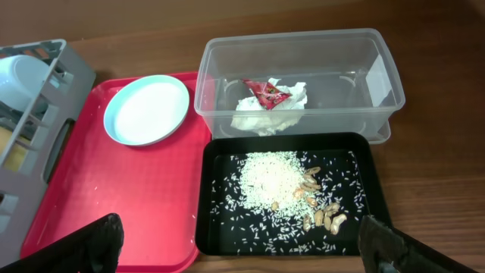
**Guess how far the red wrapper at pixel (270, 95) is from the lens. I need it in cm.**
44.9 centimetres from the camera.

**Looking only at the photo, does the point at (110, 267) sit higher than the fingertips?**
No.

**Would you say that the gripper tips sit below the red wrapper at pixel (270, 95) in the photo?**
Yes.

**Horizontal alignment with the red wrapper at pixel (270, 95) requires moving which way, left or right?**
I'm going with right.

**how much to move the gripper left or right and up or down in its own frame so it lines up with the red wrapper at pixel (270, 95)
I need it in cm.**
The gripper should go 5.2 centimetres right and 4.9 centimetres down.

